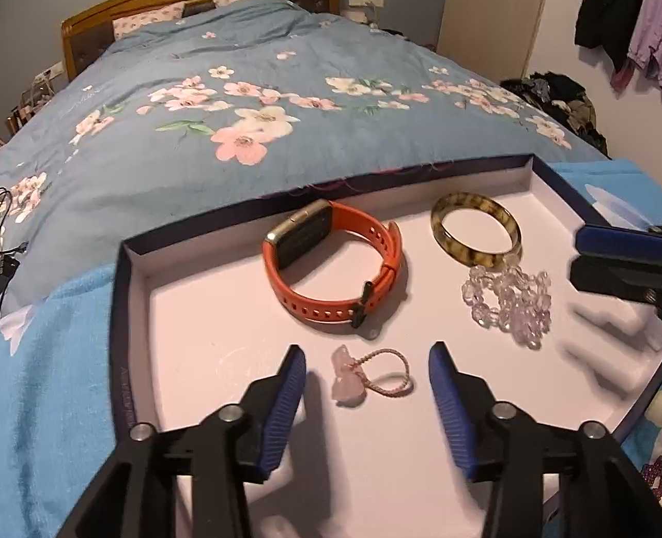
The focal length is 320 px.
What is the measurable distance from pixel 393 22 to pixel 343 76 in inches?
69.07

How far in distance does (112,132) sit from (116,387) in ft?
1.51

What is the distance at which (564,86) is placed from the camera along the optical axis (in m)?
1.05

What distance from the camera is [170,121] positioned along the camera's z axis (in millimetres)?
375

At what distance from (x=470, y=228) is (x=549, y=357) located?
0.319 ft

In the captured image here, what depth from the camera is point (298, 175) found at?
1.133 ft

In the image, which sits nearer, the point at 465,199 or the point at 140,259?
the point at 140,259

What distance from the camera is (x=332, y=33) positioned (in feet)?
3.48

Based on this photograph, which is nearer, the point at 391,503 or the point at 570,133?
the point at 391,503

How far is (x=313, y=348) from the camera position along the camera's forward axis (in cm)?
14.1

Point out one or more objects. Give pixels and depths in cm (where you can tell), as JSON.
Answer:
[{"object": "tortoiseshell bangle", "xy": [474, 236]}, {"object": "pink charm bracelet", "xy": [364, 379]}, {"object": "white-lined tray", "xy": [126, 298], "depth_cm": 13.3}]

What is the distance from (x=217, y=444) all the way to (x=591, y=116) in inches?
70.76

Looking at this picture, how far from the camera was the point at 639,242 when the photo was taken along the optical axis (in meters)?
0.10

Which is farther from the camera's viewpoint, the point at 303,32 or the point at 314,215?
the point at 303,32

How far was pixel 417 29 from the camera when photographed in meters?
1.85

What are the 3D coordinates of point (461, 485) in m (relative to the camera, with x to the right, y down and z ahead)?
(0.050, 0.089, 0.100)

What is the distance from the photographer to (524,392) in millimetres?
123

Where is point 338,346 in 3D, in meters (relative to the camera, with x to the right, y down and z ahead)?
(0.003, 0.035, 0.141)
